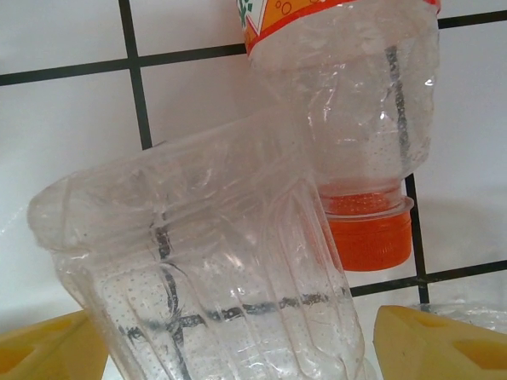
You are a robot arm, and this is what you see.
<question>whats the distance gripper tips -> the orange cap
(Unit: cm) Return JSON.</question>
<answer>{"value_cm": 6.2}</answer>
